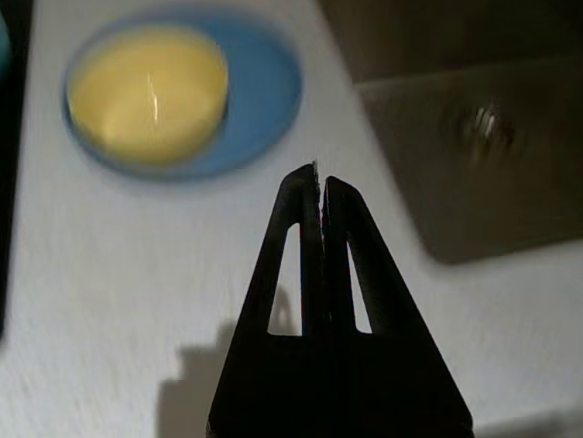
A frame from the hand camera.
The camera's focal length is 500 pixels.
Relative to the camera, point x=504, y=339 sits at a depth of 0.337 meters.
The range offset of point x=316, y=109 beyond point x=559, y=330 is 0.103 meters.
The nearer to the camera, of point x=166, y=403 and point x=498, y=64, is point x=166, y=403.
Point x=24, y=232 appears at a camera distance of 0.372 meters.
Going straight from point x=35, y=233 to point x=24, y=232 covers 0.009 meters.
